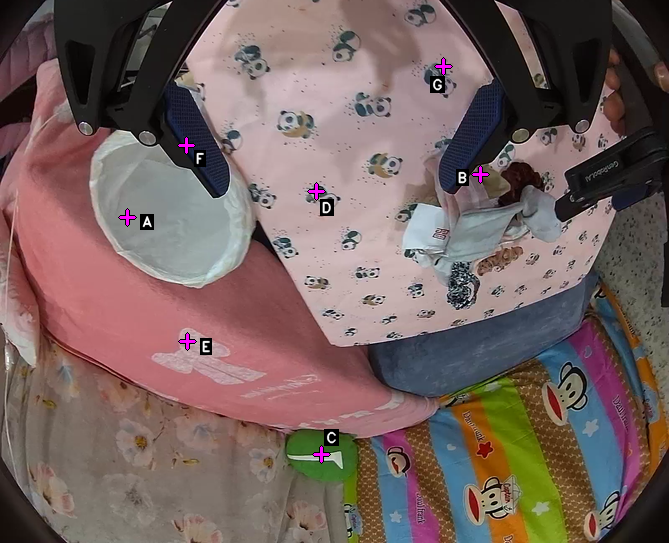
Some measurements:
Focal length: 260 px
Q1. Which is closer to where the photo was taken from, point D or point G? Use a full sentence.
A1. In this photo, of point D and point G, the one closer to the camera is point G.

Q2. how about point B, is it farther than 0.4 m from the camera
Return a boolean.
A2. false

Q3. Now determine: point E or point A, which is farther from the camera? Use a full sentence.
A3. From the camera's viewpoint, the farther of point E and point A is point E.

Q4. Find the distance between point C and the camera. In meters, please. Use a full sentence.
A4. From the viewpoint of this photo, point C is 0.954 m away.

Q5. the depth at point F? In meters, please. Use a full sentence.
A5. The estimated depth of point F from the camera is 0.072 m.

